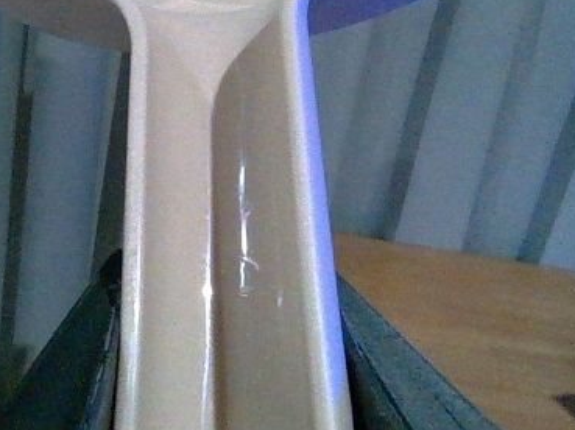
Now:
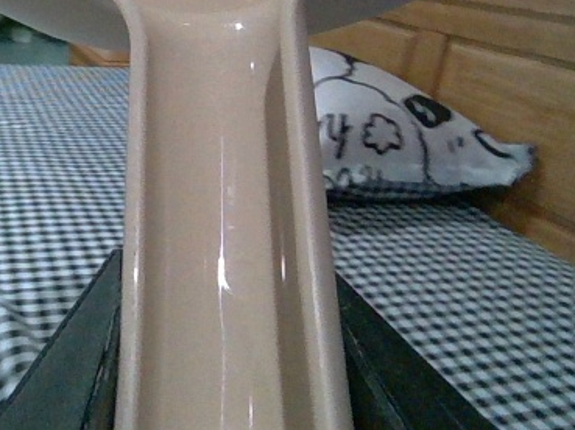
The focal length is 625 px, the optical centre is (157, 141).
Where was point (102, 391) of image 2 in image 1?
on the gripper
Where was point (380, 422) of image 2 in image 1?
on the gripper
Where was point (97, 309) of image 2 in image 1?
on the gripper
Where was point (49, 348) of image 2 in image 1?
on the gripper
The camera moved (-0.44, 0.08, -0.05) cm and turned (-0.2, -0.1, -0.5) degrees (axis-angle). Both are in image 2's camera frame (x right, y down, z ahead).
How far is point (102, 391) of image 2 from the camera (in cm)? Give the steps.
In image 1: it moves with the camera, so can't triangulate
Depth ≈ 7.0 cm
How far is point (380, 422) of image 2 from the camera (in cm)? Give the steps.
In image 1: it moves with the camera, so can't triangulate
Depth ≈ 6.9 cm
